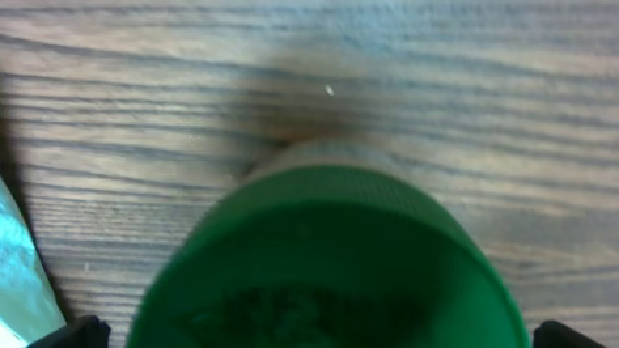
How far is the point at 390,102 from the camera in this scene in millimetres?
139

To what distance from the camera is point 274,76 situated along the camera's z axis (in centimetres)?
14.0

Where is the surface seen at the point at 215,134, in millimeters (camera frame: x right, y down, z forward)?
(-31, -13, 144)

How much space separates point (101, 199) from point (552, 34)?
0.526 feet

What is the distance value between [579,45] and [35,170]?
186 millimetres

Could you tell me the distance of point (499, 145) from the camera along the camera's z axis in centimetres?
14.0

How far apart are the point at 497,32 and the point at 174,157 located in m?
0.114

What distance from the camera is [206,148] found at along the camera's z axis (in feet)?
0.475

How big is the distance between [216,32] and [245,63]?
13 millimetres

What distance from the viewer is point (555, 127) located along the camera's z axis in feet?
0.454

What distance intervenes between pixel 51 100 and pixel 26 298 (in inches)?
2.60

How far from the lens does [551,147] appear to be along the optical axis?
0.140m

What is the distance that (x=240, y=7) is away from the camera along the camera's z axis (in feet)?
0.448

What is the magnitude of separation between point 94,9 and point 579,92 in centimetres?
15.9

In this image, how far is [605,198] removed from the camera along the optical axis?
0.465 ft

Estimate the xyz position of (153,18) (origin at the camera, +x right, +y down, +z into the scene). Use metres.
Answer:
(-0.049, -0.049, 0.138)

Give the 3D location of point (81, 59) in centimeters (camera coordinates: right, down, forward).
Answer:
(-7.3, -3.7, 14.2)

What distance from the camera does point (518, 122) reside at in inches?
5.46
